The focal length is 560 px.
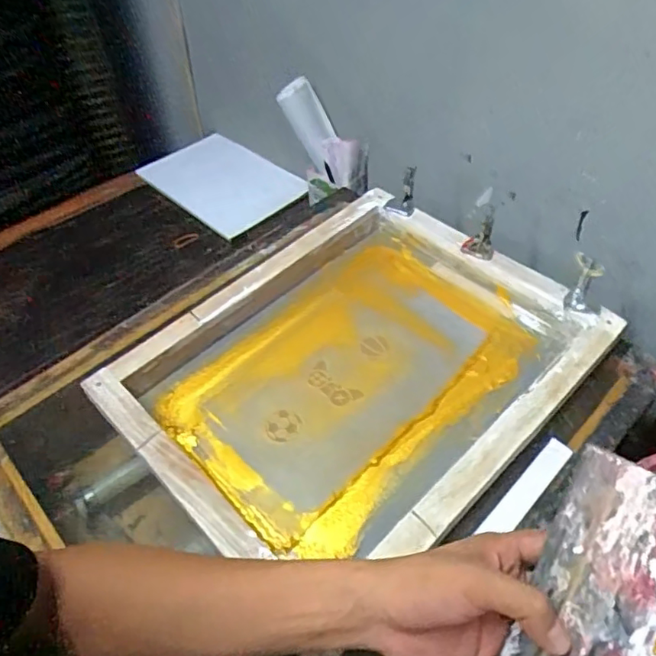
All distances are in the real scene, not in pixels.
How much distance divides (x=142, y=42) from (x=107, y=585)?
95.2cm

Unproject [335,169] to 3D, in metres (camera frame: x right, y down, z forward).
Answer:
(0.013, -0.267, 0.938)

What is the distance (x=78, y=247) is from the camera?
102.5cm

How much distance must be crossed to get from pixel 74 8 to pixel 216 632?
41.26 inches

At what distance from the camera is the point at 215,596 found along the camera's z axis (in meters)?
0.368

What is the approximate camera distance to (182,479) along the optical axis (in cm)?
50.8

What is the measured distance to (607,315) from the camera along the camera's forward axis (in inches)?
23.98

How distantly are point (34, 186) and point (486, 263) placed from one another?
3.092 ft

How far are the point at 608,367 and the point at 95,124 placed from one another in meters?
1.135

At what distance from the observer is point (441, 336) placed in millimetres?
648

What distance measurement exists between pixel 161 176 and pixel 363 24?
586mm

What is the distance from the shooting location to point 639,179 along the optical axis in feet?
2.103

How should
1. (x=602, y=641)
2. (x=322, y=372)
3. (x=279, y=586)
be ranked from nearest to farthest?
(x=602, y=641)
(x=279, y=586)
(x=322, y=372)

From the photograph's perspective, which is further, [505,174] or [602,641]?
[505,174]

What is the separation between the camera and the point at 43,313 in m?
0.929

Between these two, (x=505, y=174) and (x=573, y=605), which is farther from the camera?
(x=505, y=174)

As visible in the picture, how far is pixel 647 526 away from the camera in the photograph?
0.316 metres

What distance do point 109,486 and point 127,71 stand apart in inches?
33.40

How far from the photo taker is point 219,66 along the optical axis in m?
1.018

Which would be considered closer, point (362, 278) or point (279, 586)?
point (279, 586)

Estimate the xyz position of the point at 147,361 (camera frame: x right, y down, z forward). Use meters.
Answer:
(-0.194, 0.036, 0.605)

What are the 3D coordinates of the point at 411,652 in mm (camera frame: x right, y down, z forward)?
(51, 199, 354)

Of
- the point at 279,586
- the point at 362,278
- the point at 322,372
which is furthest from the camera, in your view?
the point at 362,278
